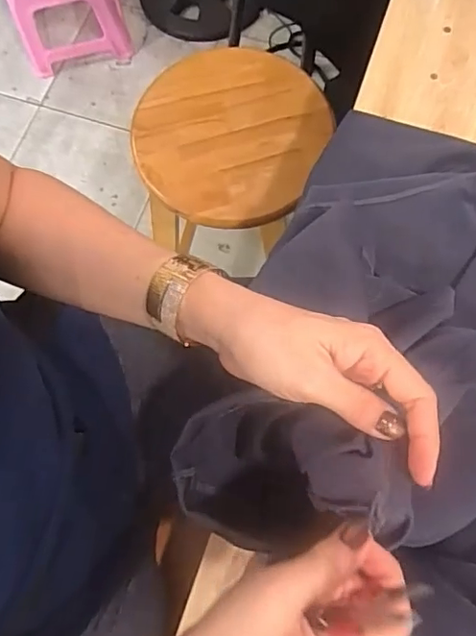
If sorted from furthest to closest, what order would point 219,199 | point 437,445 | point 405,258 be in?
1. point 219,199
2. point 405,258
3. point 437,445

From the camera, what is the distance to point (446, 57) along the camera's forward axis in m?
0.579

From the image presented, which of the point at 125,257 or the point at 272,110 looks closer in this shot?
the point at 125,257

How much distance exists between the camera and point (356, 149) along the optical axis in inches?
21.39

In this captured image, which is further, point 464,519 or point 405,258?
point 405,258

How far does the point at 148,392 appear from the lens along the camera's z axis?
48.5 centimetres

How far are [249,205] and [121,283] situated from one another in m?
0.416

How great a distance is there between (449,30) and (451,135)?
0.475 feet

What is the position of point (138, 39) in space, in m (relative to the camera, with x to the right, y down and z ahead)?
(-0.282, -0.792, 1.533)

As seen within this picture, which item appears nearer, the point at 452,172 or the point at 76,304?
the point at 76,304

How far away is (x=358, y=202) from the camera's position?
1.664 feet

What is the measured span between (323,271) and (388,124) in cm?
22.0

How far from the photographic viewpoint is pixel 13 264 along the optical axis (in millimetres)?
368

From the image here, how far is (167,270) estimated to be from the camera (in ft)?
1.034

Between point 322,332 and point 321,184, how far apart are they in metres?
0.283

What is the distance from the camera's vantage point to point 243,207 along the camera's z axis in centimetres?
71.6

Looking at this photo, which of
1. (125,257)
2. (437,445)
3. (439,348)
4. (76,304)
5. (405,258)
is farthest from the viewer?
(405,258)

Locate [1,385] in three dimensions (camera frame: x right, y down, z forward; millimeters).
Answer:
(-110, 31, 262)

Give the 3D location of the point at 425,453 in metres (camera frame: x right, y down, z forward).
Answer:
(0.094, 0.067, 0.272)

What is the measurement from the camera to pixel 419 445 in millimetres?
274

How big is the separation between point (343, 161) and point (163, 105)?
0.348 meters

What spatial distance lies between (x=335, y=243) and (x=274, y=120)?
15.31 inches

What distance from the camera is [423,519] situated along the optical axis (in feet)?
1.197
